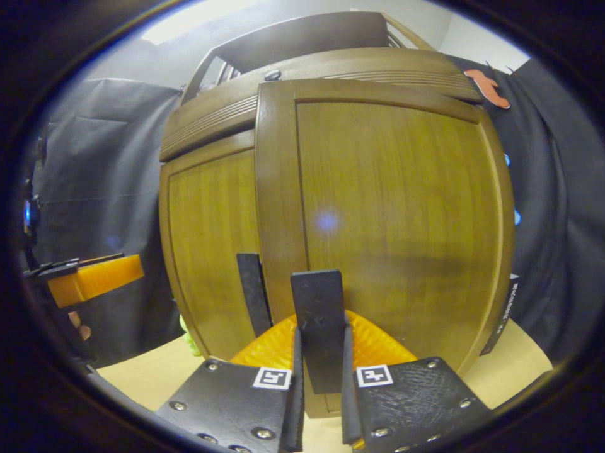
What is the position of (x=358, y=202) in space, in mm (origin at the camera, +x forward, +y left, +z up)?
(152, -43, 22)

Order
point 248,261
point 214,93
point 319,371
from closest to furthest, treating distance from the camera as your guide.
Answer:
point 319,371
point 248,261
point 214,93

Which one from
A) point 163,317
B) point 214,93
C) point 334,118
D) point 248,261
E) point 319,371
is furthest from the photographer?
point 163,317

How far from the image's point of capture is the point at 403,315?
0.151 m

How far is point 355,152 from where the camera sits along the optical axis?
0.492 feet

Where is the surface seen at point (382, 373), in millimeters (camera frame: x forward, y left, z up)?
(57, -31, -69)

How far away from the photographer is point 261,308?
22.5cm

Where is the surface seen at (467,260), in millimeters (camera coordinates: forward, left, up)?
(144, -158, -37)

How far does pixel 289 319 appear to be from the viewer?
0.130 m

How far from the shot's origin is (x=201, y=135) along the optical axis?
28.2 cm

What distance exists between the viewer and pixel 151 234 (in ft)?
2.037

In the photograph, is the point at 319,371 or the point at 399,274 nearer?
the point at 319,371

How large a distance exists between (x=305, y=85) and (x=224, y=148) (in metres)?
0.179

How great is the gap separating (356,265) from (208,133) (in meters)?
0.315

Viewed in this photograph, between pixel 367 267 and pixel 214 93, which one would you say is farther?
pixel 214 93

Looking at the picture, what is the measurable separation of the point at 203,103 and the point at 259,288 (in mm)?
384

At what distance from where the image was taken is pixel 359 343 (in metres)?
0.093

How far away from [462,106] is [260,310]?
366 millimetres

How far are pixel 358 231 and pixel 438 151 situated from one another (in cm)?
11.7

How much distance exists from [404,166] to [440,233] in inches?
2.89

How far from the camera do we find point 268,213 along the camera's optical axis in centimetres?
15.5

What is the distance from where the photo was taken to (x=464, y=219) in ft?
0.469
